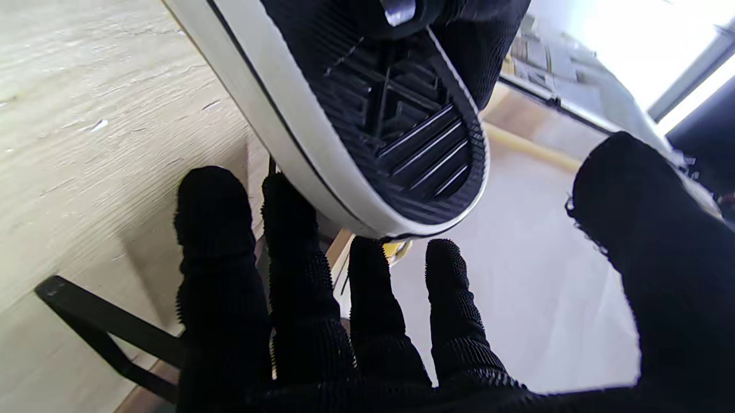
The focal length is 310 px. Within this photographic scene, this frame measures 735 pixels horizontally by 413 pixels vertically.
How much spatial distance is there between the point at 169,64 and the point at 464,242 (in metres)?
0.543

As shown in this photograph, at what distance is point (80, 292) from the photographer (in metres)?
0.210

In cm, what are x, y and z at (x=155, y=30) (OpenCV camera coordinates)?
(-14.7, -11.6, 20.8)

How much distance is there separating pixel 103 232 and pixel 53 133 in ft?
0.311

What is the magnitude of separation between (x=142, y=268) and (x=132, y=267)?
1.5 cm

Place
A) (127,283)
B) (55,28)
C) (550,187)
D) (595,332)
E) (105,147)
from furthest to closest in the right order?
(550,187) → (595,332) → (127,283) → (105,147) → (55,28)

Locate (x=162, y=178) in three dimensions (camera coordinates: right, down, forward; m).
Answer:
(-0.190, -0.023, 0.279)

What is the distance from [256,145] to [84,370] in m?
0.292

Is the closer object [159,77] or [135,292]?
[159,77]

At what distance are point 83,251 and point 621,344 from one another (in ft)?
2.444

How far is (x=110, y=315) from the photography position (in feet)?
0.676

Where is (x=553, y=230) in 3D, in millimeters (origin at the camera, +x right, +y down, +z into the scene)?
(391, 58, 687)

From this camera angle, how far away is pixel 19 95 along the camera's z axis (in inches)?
6.03

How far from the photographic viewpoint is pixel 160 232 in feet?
1.013

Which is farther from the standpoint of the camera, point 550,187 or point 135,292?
point 550,187

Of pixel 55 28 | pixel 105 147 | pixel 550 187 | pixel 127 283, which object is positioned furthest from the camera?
pixel 550 187

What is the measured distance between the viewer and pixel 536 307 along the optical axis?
0.558m

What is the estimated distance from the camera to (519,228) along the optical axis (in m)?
0.672

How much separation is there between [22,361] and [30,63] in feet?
0.699

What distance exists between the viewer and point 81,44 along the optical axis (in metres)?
0.170

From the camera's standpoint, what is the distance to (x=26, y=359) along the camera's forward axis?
22.3 centimetres

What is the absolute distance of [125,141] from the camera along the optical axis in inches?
8.88

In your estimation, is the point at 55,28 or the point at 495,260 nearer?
the point at 55,28
